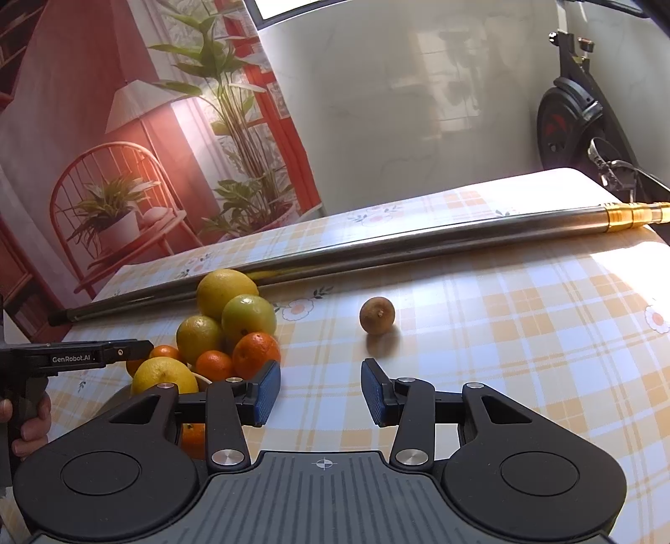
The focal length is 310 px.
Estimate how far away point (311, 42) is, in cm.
95.2
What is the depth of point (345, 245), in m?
0.299
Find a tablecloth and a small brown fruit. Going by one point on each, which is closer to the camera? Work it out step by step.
Tablecloth: at (524, 335), depth ≈ 18.6 cm
Small brown fruit: at (377, 315), depth ≈ 22.4 cm
Compare the depths: 18.6 < 22.4
Answer: tablecloth
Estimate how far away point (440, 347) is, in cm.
20.8
